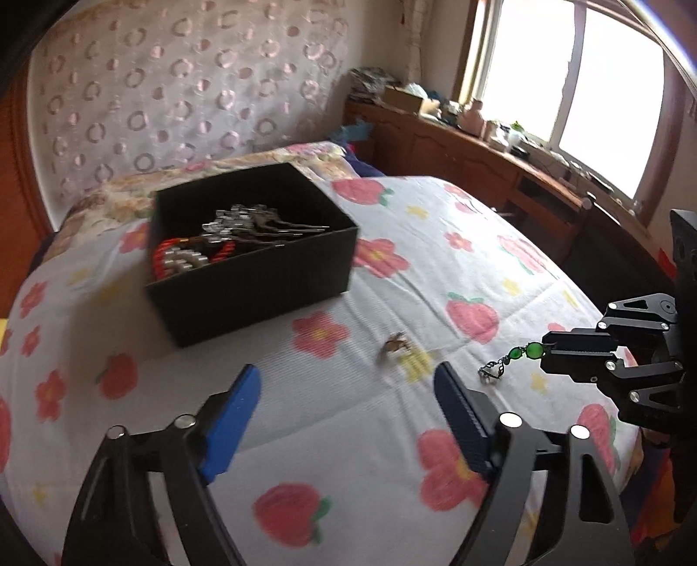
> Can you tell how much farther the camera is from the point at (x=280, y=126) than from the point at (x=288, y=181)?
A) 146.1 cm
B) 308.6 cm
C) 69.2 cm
A
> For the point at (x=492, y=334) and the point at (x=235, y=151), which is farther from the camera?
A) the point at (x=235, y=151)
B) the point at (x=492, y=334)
A
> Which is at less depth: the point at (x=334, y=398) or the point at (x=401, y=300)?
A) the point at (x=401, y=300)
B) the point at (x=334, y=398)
B
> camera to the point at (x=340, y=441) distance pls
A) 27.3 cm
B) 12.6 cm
B
